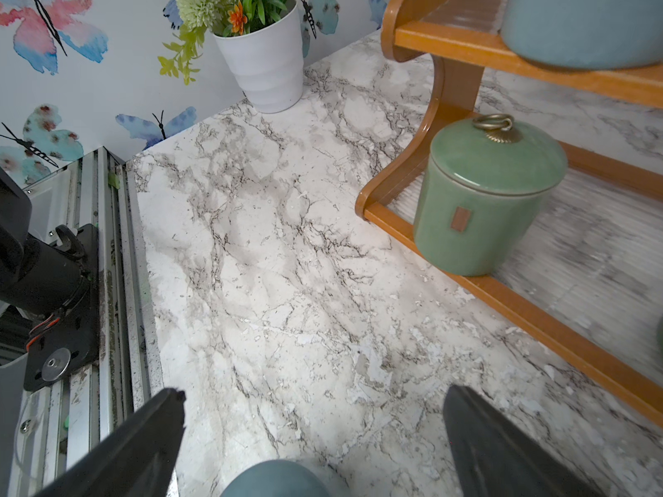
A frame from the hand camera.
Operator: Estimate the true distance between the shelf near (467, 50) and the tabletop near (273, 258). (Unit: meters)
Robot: Estimated: 0.226 m.
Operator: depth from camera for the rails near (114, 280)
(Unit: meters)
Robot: 0.319 m, roughly.
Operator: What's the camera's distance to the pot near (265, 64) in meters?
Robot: Roughly 0.379 m from the viewpoint.
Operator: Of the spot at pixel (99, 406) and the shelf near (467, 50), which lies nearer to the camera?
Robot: The shelf near (467, 50) is closer to the camera.
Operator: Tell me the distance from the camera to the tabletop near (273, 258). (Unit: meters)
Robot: Roughly 0.300 m from the viewpoint.
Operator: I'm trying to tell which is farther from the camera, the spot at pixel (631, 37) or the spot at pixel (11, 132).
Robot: Looks like the spot at pixel (11, 132).
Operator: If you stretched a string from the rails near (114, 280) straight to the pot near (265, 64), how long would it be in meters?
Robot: My estimate is 0.332 m.
